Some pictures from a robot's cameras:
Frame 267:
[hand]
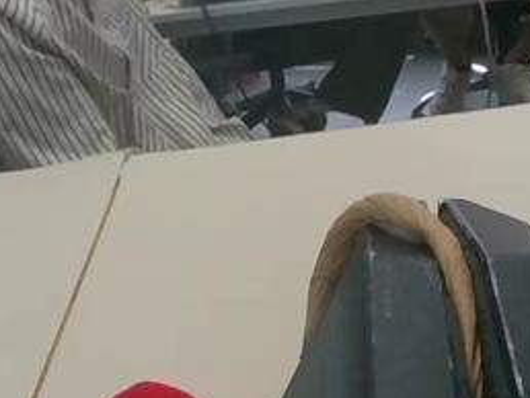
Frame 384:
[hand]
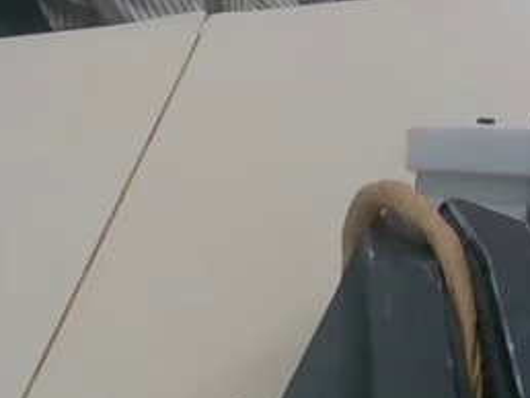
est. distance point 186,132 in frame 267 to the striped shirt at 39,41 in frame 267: 20.2 centimeters.
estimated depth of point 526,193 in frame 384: 21.2 centimeters.
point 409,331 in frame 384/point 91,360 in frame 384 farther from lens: Point 91,360 in frame 384.
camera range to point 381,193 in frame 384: 8.7 centimeters.
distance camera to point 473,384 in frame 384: 6.3 centimeters.
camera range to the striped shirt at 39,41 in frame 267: 90.2 centimeters.
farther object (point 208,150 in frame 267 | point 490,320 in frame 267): Point 208,150 in frame 267.
